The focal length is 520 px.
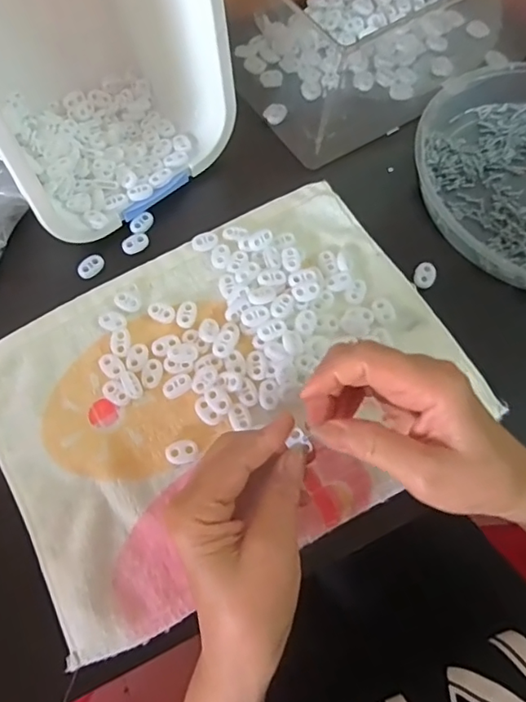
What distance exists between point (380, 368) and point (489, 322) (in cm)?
23.2

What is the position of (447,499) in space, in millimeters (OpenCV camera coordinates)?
(90, 72, 281)

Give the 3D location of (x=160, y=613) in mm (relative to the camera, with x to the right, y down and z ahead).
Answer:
(-66, 162, 335)

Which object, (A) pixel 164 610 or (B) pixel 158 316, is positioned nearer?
(A) pixel 164 610

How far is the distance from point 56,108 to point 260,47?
0.721ft

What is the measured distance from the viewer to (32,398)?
0.368 metres

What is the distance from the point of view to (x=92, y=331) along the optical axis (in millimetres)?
389

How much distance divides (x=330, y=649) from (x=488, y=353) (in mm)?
296

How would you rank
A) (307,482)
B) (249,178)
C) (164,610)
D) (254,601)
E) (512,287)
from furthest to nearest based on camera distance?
1. (249,178)
2. (512,287)
3. (307,482)
4. (164,610)
5. (254,601)

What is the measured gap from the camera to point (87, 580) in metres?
0.330

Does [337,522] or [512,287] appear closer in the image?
[337,522]

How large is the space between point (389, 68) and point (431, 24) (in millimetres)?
77

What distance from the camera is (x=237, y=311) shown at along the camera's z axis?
399 mm

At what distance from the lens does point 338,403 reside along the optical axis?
0.316 metres

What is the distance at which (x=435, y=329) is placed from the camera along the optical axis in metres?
0.416

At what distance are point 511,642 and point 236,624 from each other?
15.4 cm

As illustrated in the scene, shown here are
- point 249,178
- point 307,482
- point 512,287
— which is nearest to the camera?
point 307,482

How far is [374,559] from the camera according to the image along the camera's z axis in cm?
53.0

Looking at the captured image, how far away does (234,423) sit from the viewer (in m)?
0.375

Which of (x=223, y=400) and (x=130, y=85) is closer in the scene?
(x=223, y=400)

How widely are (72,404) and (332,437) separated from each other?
19.1cm

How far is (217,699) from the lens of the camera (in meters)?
0.279

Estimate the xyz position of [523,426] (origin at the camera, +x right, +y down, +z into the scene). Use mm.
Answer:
(212, 60, 467)
